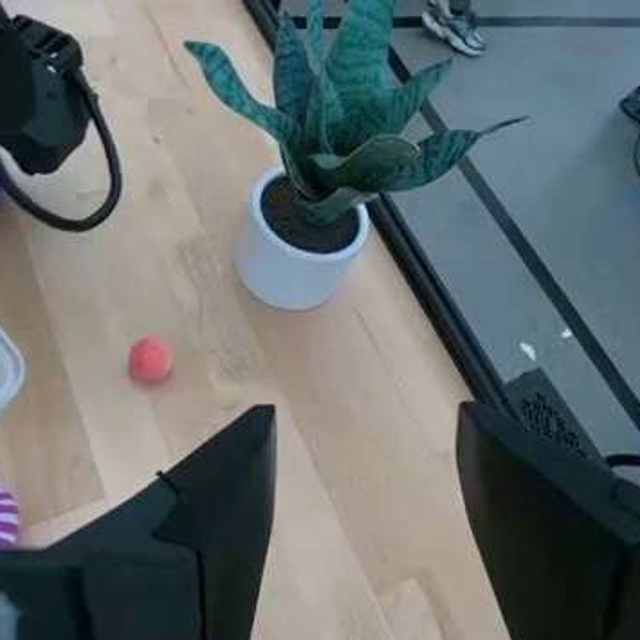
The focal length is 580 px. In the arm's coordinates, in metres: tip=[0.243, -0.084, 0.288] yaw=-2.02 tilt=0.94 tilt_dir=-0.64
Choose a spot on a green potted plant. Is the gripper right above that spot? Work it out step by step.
Green potted plant: at (336, 118)
Going straight down, the gripper lands at: (202, 605)
Error right in the image ≈ 0.043 m
Error up in the image ≈ 0.275 m
Image right, in the arm's axes = (cos(yaw), sin(yaw)) = (cos(-2.02), sin(-2.02)) = (-0.434, -0.901)
Image up, in the arm's axes = (-sin(yaw), cos(yaw)) = (0.901, -0.434)
Move = error right × image right + error up × image up = 0.043 × (-0.434, -0.901) + 0.275 × (0.901, -0.434) = (0.229, -0.158) m
New position = tip + move = (0.243, -0.084) + (0.229, -0.158) = (0.472, -0.242) m
Distance to move = √(0.229² + (-0.158)²) = 0.278 m
Lined up (within 0.02 m)? 0.278 ≥ 0.02, so no
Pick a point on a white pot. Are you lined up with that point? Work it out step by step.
White pot: at (292, 278)
Going straight down, the gripper lands at: (202, 605)
Error right in the image ≈ 0.042 m
Error up in the image ≈ 0.226 m
Image right, in the arm's axes = (cos(yaw), sin(yaw)) = (cos(-2.02), sin(-2.02)) = (-0.434, -0.901)
Image up, in the arm's axes = (-sin(yaw), cos(yaw)) = (0.901, -0.434)
Move = error right × image right + error up × image up = 0.042 × (-0.434, -0.901) + 0.226 × (0.901, -0.434) = (0.185, -0.136) m
New position = tip + move = (0.243, -0.084) + (0.185, -0.136) = (0.428, -0.220) m
Distance to move = √(0.185² + (-0.136)²) = 0.230 m
Lined up (within 0.02 m)? 0.230 ≥ 0.02, so no
